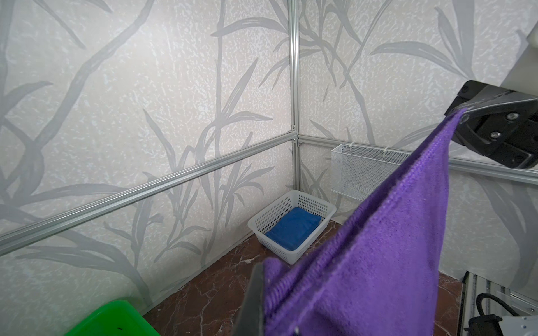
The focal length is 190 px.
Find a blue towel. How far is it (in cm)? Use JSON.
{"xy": [292, 230], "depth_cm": 88.3}
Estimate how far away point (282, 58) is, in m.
0.858
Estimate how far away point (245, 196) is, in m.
0.885
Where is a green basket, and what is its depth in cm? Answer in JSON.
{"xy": [116, 320], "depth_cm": 56.1}
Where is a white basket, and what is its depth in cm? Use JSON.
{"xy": [294, 198], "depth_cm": 102.3}
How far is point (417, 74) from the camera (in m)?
0.605
